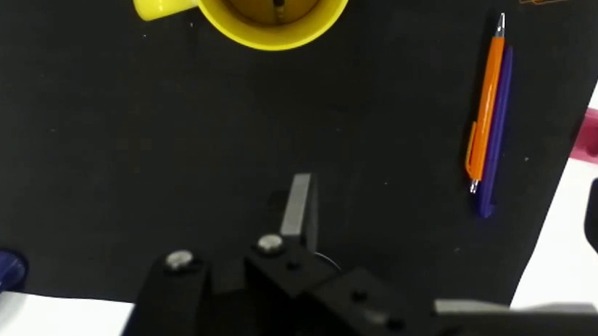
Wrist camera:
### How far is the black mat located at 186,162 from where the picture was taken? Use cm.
The depth is 37.4 centimetres.

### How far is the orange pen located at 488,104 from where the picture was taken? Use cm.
The depth is 35.7 centimetres.

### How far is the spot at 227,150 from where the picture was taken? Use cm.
The depth is 37.2 centimetres.

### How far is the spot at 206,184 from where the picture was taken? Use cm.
The depth is 38.1 centimetres.

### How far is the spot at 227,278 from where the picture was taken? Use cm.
The depth is 11.7 centimetres.

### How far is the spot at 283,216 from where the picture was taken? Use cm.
The depth is 13.4 centimetres.

